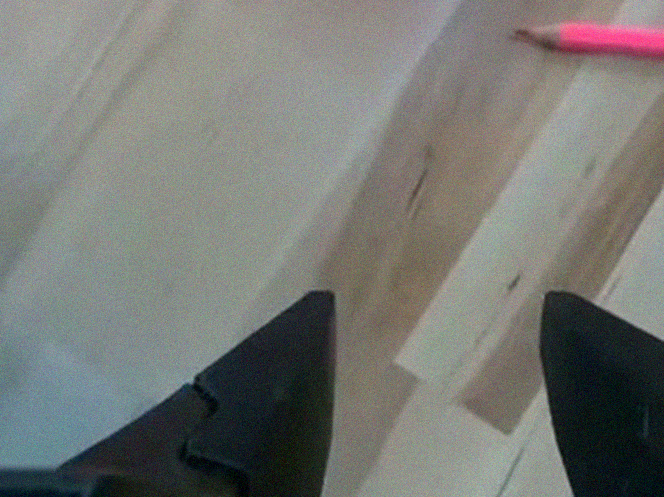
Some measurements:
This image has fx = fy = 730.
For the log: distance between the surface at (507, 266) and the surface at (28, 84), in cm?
~15.4 centimetres
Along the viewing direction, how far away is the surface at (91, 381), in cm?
~22.0 centimetres
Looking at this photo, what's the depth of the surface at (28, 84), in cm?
~21.7 centimetres
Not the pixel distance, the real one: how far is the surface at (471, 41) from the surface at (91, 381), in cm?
~15.4 centimetres
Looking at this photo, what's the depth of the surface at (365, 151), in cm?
~22.4 centimetres
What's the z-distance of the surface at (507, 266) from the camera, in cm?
~22.8 centimetres
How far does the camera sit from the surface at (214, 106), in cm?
~22.1 centimetres
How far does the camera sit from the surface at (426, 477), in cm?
~22.8 centimetres
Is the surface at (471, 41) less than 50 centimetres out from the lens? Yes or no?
yes
